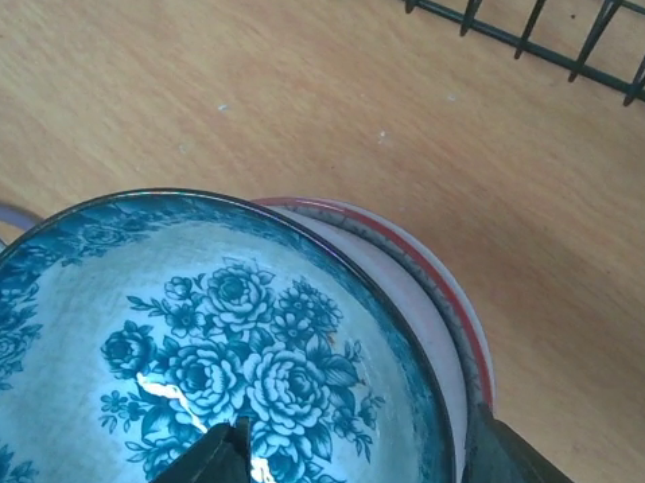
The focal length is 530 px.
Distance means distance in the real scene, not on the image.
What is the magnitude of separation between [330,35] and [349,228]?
0.544ft

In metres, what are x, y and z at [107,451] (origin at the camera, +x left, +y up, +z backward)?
(0.060, -0.059, -0.148)

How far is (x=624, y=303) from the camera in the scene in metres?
0.232

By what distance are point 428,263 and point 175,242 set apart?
6.4 centimetres

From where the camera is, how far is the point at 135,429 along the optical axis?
151 mm

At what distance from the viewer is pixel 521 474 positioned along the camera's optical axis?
0.066m

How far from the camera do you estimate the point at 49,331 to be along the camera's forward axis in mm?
138

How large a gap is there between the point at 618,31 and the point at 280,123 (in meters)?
0.169

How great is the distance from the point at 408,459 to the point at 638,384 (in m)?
0.162

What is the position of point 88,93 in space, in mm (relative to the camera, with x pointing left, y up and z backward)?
(122, 77, -286)

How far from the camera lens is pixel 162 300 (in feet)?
0.481

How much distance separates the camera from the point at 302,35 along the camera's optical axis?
10.78 inches

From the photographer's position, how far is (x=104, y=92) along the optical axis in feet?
0.935

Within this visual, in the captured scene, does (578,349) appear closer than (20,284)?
No

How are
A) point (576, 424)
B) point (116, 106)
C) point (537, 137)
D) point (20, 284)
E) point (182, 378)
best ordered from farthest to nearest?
1. point (116, 106)
2. point (537, 137)
3. point (576, 424)
4. point (182, 378)
5. point (20, 284)

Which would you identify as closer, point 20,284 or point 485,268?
point 20,284

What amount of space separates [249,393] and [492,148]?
6.61 inches

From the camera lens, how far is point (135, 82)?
0.929 feet

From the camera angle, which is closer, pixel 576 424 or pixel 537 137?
pixel 576 424

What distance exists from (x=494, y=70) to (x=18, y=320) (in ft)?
0.741

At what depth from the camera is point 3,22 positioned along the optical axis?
0.982 ft

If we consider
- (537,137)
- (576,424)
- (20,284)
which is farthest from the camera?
(537,137)

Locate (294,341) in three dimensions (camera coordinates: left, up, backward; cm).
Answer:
(0.8, -2.8, -14.6)
